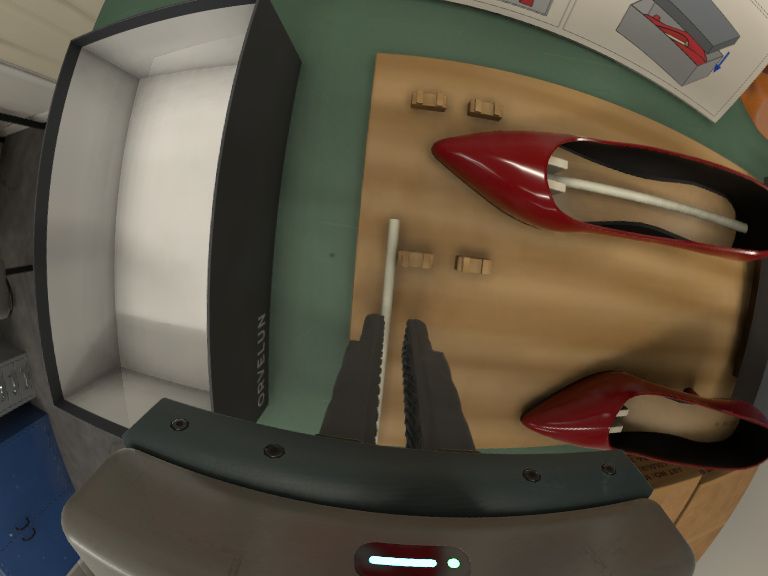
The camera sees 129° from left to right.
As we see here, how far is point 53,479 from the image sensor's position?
1.103 meters

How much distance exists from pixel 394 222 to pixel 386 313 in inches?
2.40

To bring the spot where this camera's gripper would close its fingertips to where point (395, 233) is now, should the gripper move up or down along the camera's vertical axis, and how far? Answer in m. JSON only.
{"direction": "up", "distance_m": 0.064}

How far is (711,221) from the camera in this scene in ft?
0.497

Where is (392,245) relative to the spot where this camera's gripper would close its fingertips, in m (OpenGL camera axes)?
(0.000, 0.057, -0.016)

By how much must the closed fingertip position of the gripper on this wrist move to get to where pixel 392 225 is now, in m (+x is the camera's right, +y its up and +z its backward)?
(0.000, 0.070, -0.014)

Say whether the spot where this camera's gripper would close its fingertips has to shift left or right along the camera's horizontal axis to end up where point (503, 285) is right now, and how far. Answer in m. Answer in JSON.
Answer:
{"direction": "right", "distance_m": 0.079}

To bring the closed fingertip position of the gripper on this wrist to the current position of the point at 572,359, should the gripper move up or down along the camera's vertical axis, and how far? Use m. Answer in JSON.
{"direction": "down", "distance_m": 0.029}

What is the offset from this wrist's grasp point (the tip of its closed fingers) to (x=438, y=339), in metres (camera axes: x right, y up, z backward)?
(0.033, -0.008, -0.033)

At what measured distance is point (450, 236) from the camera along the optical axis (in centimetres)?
22.7

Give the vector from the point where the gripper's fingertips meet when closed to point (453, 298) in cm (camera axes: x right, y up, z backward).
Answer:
(4.3, 2.1, -2.8)

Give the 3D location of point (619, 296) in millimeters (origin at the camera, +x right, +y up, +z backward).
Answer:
(193, -7, -233)

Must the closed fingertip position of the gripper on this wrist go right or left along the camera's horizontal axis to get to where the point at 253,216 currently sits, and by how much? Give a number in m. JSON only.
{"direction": "left", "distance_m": 0.083}

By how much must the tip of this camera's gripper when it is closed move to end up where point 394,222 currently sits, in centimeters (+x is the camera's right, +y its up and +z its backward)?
(0.1, 7.2, -1.3)

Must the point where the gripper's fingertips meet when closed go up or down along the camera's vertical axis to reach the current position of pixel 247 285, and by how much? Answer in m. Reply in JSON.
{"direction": "up", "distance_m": 0.030}

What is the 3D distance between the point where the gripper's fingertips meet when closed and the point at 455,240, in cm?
7.8

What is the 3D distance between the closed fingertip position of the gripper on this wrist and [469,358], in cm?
7.1

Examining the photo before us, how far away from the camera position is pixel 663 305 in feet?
0.768
